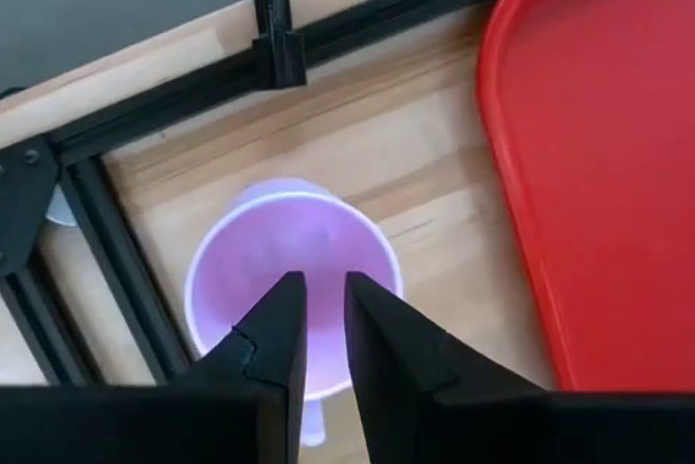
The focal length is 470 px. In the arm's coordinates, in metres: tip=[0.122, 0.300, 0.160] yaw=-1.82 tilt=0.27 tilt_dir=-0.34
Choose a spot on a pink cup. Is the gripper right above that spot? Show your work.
Pink cup: pixel (289, 228)
Going straight down, the gripper lands at: (300, 228)
Gap right in the image ~ -0.005 m
Gap up in the image ~ 0.001 m
Image right, in the arm's axes = (cos(yaw), sin(yaw)) = (cos(-1.82), sin(-1.82)) = (-0.247, -0.969)
Image up, in the arm's axes = (-sin(yaw), cos(yaw)) = (0.969, -0.247)
Move = gap right * image right + gap up * image up = -0.005 * (-0.247, -0.969) + 0.001 * (0.969, -0.247) = (0.002, 0.005) m
Goal = tip + move = (0.122, 0.300) + (0.002, 0.005) = (0.124, 0.305) m
Length of the move = sqrt(0.002**2 + 0.005**2) = 0.005 m
Lined up (within 0.02 m)? 0.005 < 0.02, so yes
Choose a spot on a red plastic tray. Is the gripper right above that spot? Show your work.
Red plastic tray: pixel (612, 84)
Going straight down, the gripper lands at: (300, 228)
Gap right in the image ~ 0.183 m
Gap up in the image ~ 0.084 m
Image right, in the arm's axes = (cos(yaw), sin(yaw)) = (cos(-1.82), sin(-1.82)) = (-0.247, -0.969)
Image up, in the arm's axes = (-sin(yaw), cos(yaw)) = (0.969, -0.247)
Move = gap right * image right + gap up * image up = 0.183 * (-0.247, -0.969) + 0.084 * (0.969, -0.247) = (0.036, -0.198) m
Goal = tip + move = (0.122, 0.300) + (0.036, -0.198) = (0.158, 0.102) m
Length of the move = sqrt(0.036**2 + (-0.198)**2) = 0.201 m
Lined up (within 0.02 m)? 0.201 >= 0.02, so no
